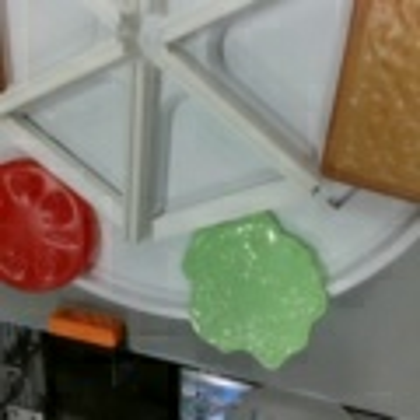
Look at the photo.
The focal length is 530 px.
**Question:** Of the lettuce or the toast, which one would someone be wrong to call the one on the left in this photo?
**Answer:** The toast.

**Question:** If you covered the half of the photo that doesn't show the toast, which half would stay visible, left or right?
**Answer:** Right.

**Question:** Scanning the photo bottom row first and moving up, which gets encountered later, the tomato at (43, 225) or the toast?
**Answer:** The toast.

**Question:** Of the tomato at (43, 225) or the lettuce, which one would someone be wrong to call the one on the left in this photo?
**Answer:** The lettuce.

